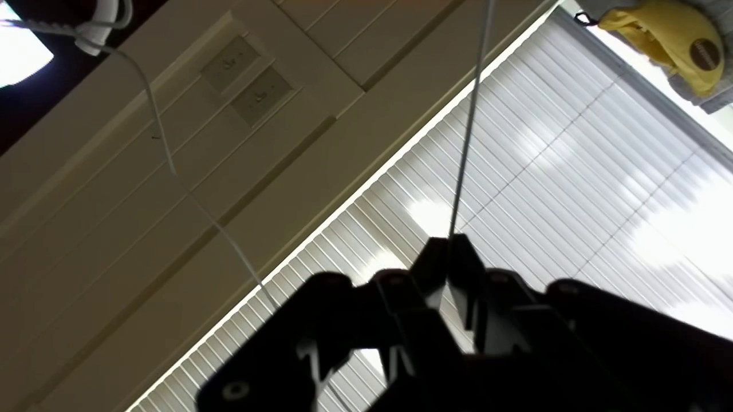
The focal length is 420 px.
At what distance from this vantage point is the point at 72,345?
82.1 cm

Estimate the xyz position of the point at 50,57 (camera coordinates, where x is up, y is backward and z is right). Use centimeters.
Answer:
(33.3, -92.4, -70.0)

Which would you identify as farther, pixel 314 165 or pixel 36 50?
pixel 36 50

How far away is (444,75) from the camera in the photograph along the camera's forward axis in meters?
0.811

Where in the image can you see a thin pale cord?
(471,115)

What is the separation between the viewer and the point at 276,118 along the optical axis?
0.844 meters

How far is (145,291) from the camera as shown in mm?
823

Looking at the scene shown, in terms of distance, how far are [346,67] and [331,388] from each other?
0.804 meters

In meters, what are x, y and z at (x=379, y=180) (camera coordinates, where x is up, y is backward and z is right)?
(0.055, -0.813, 0.020)

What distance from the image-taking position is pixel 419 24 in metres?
0.830

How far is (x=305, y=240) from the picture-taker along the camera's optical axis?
31.62 inches

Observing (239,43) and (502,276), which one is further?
(239,43)

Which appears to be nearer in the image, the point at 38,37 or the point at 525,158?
the point at 525,158

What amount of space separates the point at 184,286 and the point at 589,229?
2.535 ft

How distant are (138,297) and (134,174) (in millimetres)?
249

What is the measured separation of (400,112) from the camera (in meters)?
0.812

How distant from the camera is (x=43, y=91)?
0.913 m

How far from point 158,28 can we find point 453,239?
954mm
